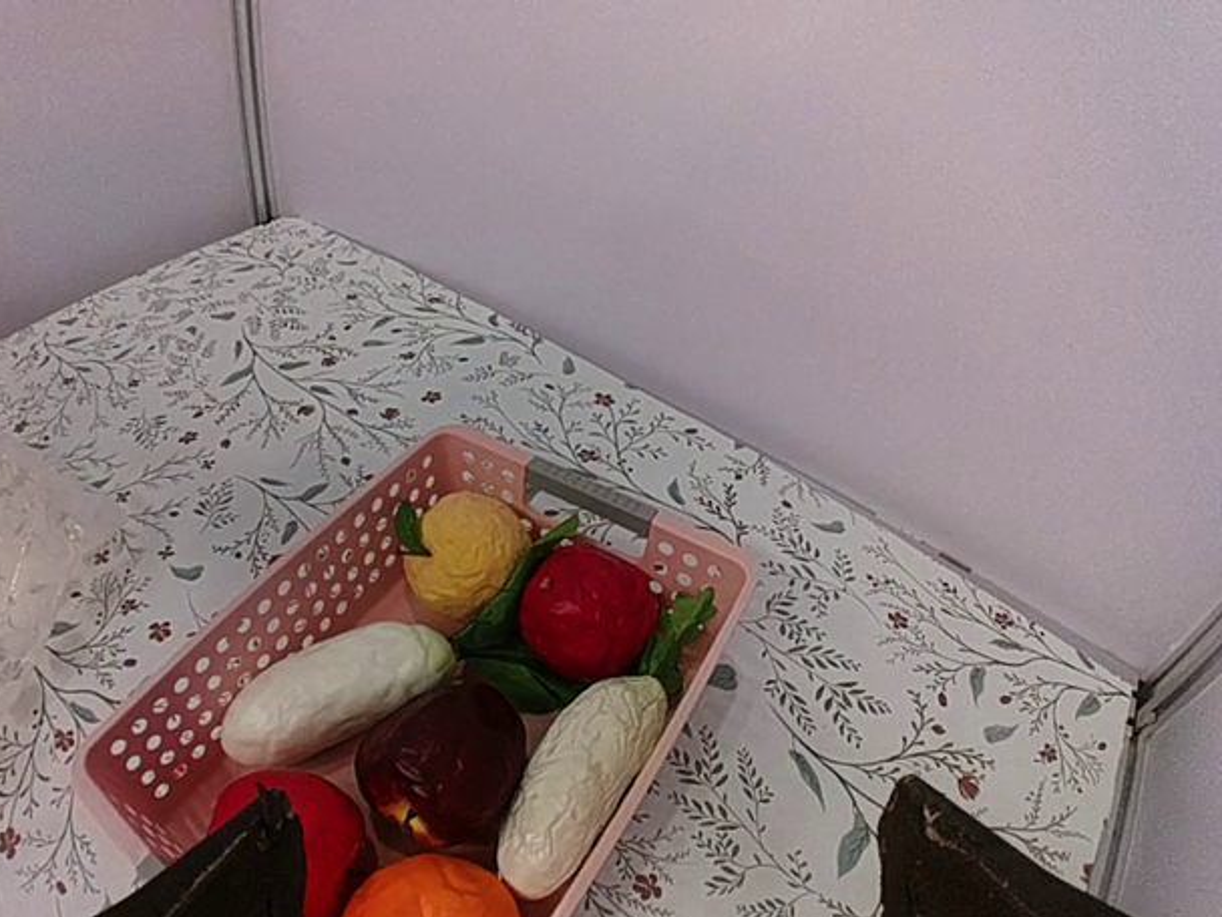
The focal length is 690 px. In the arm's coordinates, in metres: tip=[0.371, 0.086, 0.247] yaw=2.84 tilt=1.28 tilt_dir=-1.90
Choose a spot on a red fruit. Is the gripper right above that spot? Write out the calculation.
Red fruit: pixel (589, 608)
Spot straight below the gripper: below the picture
Offset right in the picture ≈ 0.019 m
Offset up in the picture ≈ 0.175 m
Picture right, in the arm's axes = (cos(yaw), sin(yaw)) = (cos(2.84), sin(2.84)) = (-0.955, 0.297)
Picture up, in the arm's axes = (-sin(yaw), cos(yaw)) = (-0.297, -0.955)
Move = offset right × picture right + offset up × picture up = 0.019 × (-0.955, 0.297) + 0.175 × (-0.297, -0.955) = (-0.070, -0.161) m
New position = tip + move = (0.371, 0.086) + (-0.070, -0.161) = (0.301, -0.075) m
Length of the move = √((-0.070)² + (-0.161)²) = 0.176 m
Lined up (within 0.02 m)? 0.176 ≥ 0.02, so no
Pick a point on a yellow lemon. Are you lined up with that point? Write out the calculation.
Yellow lemon: pixel (473, 537)
Spot straight below the gripper: below the picture
Offset right in the picture ≈ -0.043 m
Offset up in the picture ≈ 0.212 m
Picture right, in the arm's axes = (cos(yaw), sin(yaw)) = (cos(2.84), sin(2.84)) = (-0.955, 0.297)
Picture up, in the arm's axes = (-sin(yaw), cos(yaw)) = (-0.297, -0.955)
Move = offset right × picture right + offset up × picture up = -0.043 × (-0.955, 0.297) + 0.212 × (-0.297, -0.955) = (-0.022, -0.215) m
New position = tip + move = (0.371, 0.086) + (-0.022, -0.215) = (0.349, -0.129) m
Length of the move = √((-0.022)² + (-0.215)²) = 0.216 m
Lined up (within 0.02 m)? 0.216 ≥ 0.02, so no
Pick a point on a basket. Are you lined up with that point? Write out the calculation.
Basket: pixel (151, 773)
Spot straight below the gripper: below the picture
Offset right in the picture ≈ -0.194 m
Offset up in the picture ≈ 0.069 m
Picture right, in the arm's axes = (cos(yaw), sin(yaw)) = (cos(2.84), sin(2.84)) = (-0.955, 0.297)
Picture up, in the arm's axes = (-sin(yaw), cos(yaw)) = (-0.297, -0.955)
Move = offset right × picture right + offset up × picture up = -0.194 × (-0.955, 0.297) + 0.069 × (-0.297, -0.955) = (0.165, -0.124) m
New position = tip + move = (0.371, 0.086) + (0.165, -0.124) = (0.536, -0.038) m
Length of the move = √(0.165² + (-0.124)²) = 0.206 m
Lined up (within 0.02 m)? 0.206 ≥ 0.02, so no
